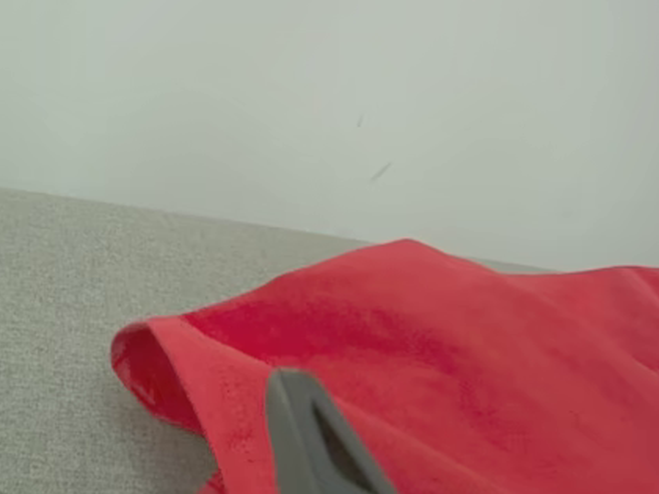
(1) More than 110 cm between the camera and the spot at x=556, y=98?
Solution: No.
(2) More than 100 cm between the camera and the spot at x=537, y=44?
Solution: No.
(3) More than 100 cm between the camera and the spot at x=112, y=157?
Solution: No.
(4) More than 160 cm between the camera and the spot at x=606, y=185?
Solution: No.
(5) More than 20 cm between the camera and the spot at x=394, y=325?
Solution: Yes.
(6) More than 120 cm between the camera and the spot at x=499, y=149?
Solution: No.
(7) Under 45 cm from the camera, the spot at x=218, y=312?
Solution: Yes.
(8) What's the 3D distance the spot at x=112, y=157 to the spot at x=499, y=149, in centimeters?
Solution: 31.3
